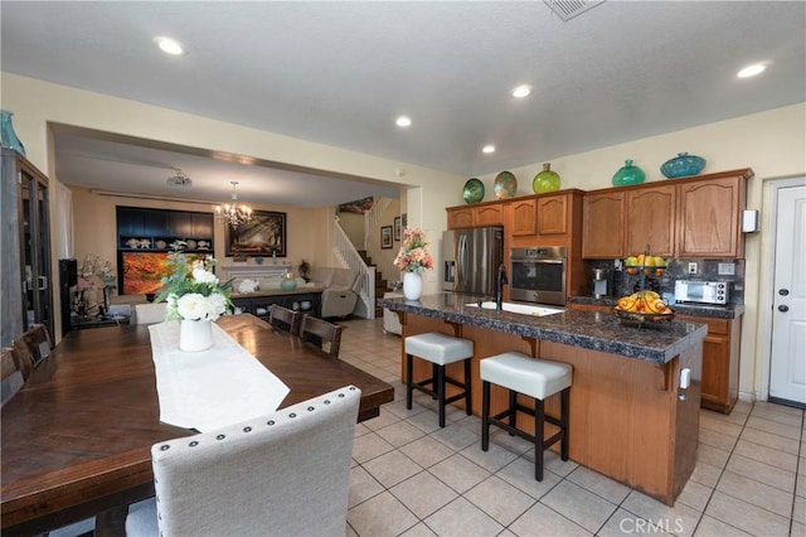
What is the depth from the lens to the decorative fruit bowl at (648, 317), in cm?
187.3
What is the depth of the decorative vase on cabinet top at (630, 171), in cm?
363.9
